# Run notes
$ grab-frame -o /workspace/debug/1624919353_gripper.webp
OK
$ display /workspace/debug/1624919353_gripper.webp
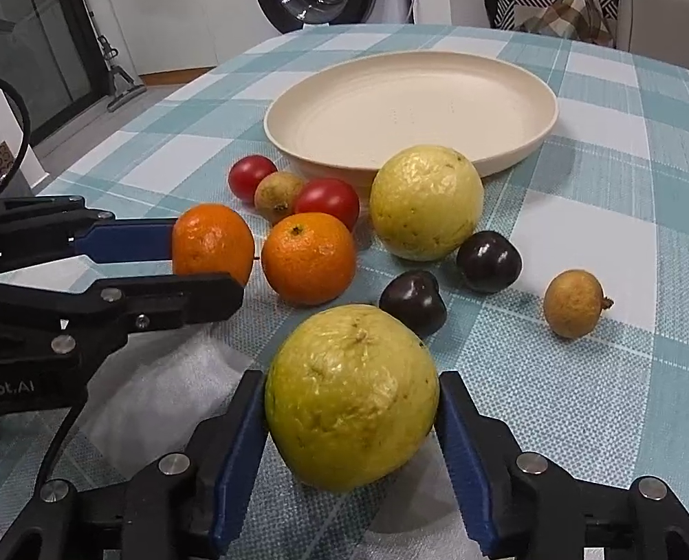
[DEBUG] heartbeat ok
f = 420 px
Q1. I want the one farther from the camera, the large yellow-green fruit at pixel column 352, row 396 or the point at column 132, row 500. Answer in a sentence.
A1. Of the pair the large yellow-green fruit at pixel column 352, row 396 and the point at column 132, row 500, the one farther out is the large yellow-green fruit at pixel column 352, row 396.

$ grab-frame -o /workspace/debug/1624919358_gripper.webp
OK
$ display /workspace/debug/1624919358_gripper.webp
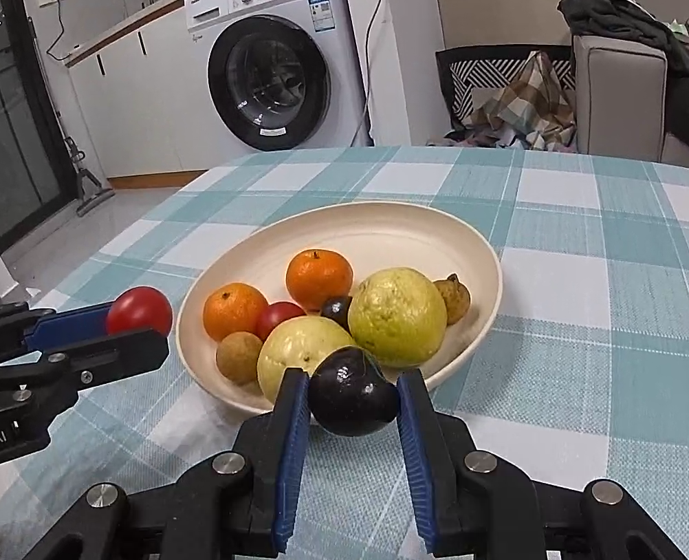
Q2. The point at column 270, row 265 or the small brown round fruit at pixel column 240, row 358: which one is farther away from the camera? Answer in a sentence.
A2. Given the point at column 270, row 265 and the small brown round fruit at pixel column 240, row 358, the farther one from the lens is the point at column 270, row 265.

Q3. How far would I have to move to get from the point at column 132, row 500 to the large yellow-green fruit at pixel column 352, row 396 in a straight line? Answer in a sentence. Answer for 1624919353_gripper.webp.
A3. The vector from the point at column 132, row 500 to the large yellow-green fruit at pixel column 352, row 396 has a length of 5.5 cm.

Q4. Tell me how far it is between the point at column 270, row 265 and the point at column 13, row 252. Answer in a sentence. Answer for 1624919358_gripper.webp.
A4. The vector from the point at column 270, row 265 to the point at column 13, row 252 has a length of 271.2 cm.

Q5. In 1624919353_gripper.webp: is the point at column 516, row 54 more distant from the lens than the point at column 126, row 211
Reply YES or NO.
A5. YES

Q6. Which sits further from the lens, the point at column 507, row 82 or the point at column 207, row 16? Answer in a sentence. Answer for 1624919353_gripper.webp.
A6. When the point at column 207, row 16 and the point at column 507, row 82 are compared by camera distance, the farther is the point at column 207, row 16.

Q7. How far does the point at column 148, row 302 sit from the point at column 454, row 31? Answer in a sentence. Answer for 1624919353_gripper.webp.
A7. The real-world distance between the point at column 454, row 31 and the point at column 148, row 302 is approximately 52.6 cm.

